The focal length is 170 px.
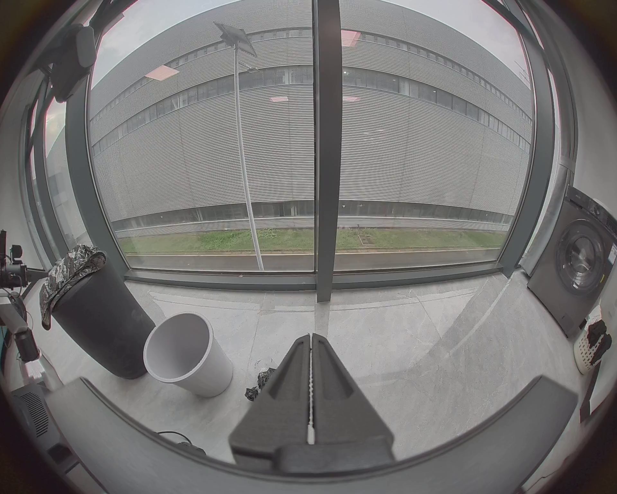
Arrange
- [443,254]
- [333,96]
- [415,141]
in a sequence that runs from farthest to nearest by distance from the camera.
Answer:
[443,254], [415,141], [333,96]

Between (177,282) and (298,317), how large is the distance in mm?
760

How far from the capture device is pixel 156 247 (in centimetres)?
80.7

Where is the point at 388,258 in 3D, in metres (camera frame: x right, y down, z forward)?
(0.446, 0.056, 0.856)

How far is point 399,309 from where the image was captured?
2.298 feet

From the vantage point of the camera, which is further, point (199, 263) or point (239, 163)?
point (199, 263)

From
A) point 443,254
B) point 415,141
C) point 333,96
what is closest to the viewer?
point 333,96

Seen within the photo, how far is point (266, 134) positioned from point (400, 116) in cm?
54.1

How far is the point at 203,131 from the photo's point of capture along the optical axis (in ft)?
1.72

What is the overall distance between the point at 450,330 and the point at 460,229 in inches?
22.79

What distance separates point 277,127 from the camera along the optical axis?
0.54 meters

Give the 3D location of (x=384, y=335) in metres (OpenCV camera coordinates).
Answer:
(0.318, 0.361, 0.602)

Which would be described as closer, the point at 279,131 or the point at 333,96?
the point at 333,96

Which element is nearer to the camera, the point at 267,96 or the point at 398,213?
the point at 267,96

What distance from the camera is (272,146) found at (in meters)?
0.58

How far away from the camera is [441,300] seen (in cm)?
71.3

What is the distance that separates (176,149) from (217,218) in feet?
1.25

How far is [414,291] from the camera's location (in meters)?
0.79

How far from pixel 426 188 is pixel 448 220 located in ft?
0.85

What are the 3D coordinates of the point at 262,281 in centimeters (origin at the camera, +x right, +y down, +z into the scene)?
(-23.4, 17.3, 82.8)

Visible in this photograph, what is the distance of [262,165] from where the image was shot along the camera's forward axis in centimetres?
61.9

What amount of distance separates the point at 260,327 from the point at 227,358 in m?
0.21

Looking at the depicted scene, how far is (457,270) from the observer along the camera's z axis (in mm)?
826
